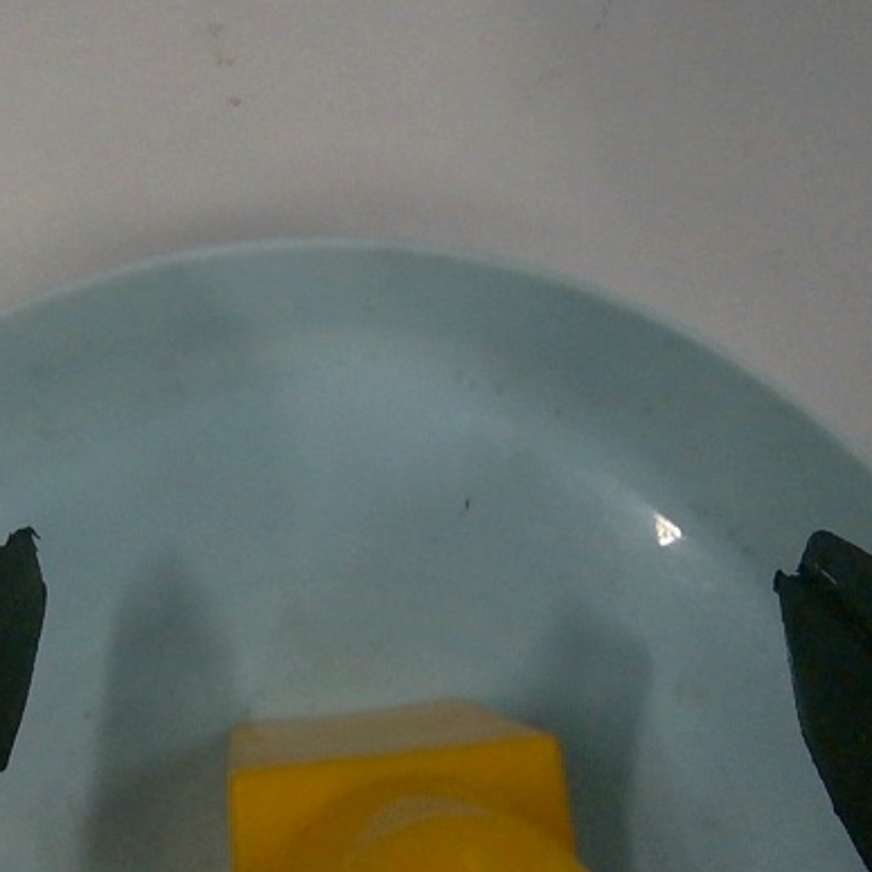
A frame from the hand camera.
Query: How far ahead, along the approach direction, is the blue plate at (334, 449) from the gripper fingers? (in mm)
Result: 31 millimetres forward.
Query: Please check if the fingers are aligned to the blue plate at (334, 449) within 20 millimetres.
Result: Yes
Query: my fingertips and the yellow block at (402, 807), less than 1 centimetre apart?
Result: No
